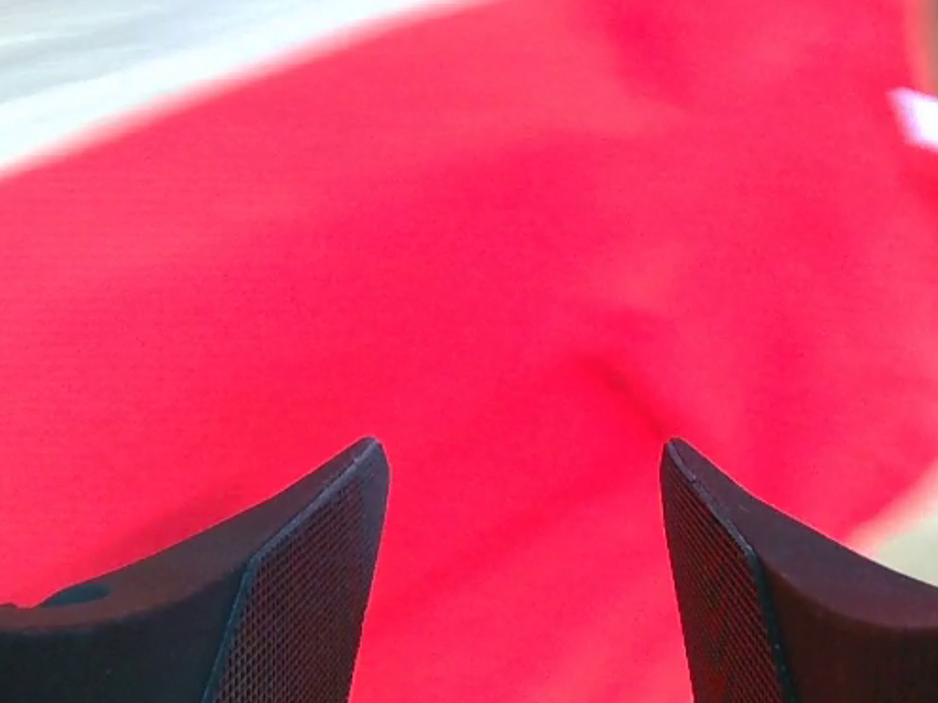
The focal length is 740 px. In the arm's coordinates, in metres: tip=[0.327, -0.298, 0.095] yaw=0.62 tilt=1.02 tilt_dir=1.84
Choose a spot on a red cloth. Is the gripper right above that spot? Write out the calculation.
Red cloth: at (597, 211)
Spot straight below the gripper: (399, 438)
Gap right in the image ≈ 0.068 m
Gap up in the image ≈ 0.075 m
Image right, in the arm's axes = (cos(yaw), sin(yaw)) = (cos(0.62), sin(0.62)) = (0.814, 0.581)
Image up, in the arm's axes = (-sin(yaw), cos(yaw)) = (-0.581, 0.814)
Move = gap right * image right + gap up * image up = 0.068 * (0.814, 0.581) + 0.075 * (-0.581, 0.814) = (0.012, 0.101) m
Goal = tip + move = (0.327, -0.298) + (0.012, 0.101) = (0.339, -0.197) m
Length of the move = sqrt(0.012^2 + 0.101^2) = 0.102 m
Lined up (within 0.02 m)? 0.102 >= 0.02, so no
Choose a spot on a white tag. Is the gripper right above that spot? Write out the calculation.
White tag: at (935, 124)
Spot straight below the gripper: (399, 438)
Gap right in the image ≈ 0.255 m
Gap up in the image ≈ 0.140 m
Image right, in the arm's axes = (cos(yaw), sin(yaw)) = (cos(0.62), sin(0.62)) = (0.814, 0.581)
Image up, in the arm's axes = (-sin(yaw), cos(yaw)) = (-0.581, 0.814)
Move = gap right * image right + gap up * image up = 0.255 * (0.814, 0.581) + 0.140 * (-0.581, 0.814) = (0.126, 0.262) m
Goal = tip + move = (0.327, -0.298) + (0.126, 0.262) = (0.453, -0.036) m
Length of the move = sqrt(0.126^2 + 0.262^2) = 0.291 m
Lined up (within 0.02 m)? 0.291 >= 0.02, so no
